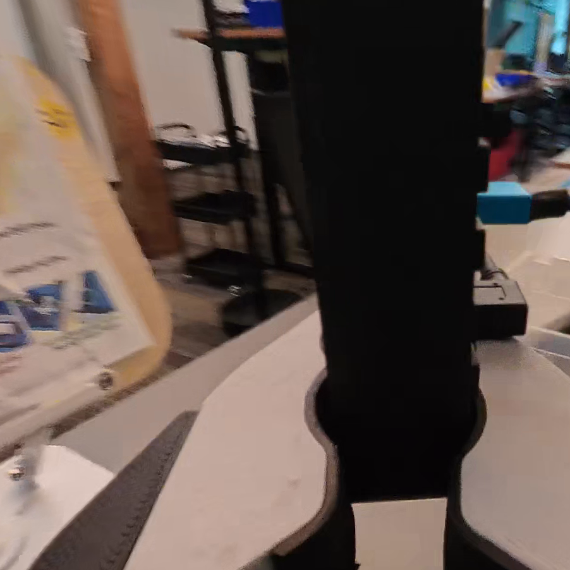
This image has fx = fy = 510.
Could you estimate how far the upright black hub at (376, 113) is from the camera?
About 2.6 inches
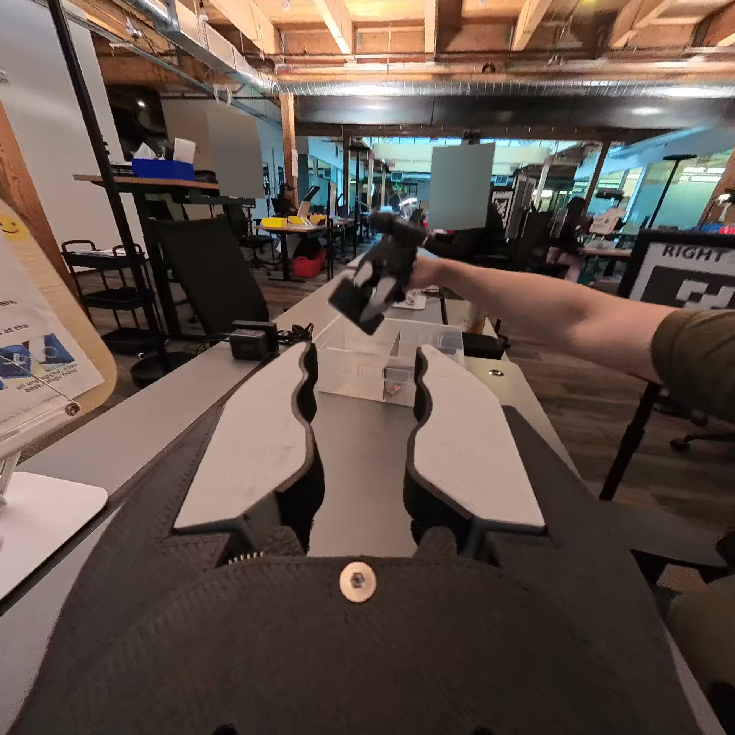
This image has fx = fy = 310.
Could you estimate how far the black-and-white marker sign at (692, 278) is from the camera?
About 23.7 inches
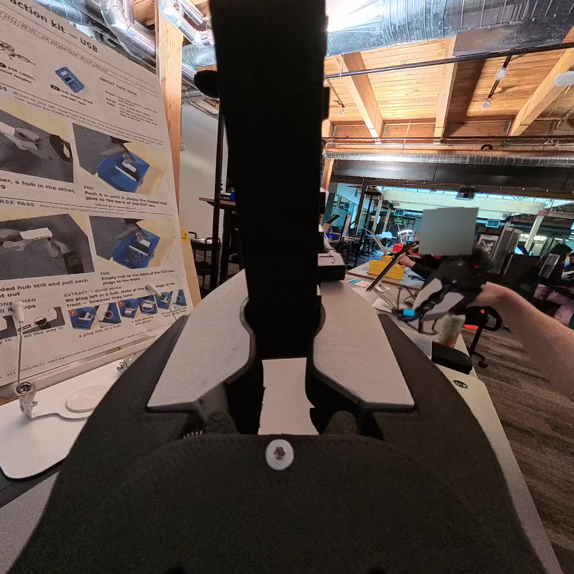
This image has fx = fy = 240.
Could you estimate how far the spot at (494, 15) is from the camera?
About 65.5 inches
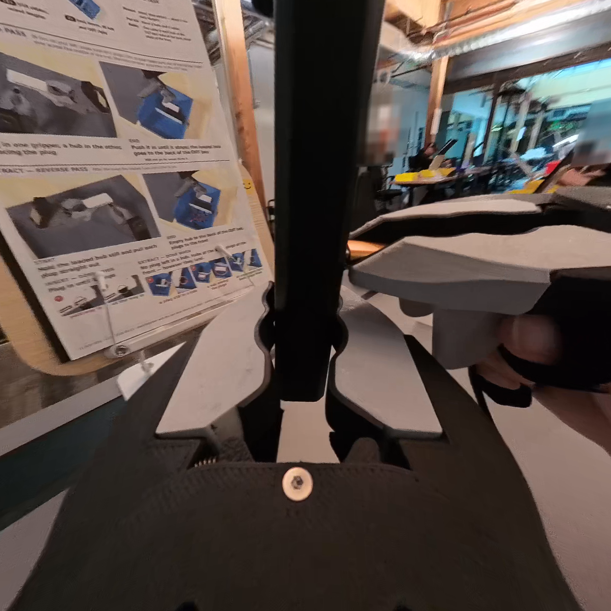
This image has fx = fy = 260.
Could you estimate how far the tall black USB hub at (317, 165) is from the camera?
About 2.8 inches
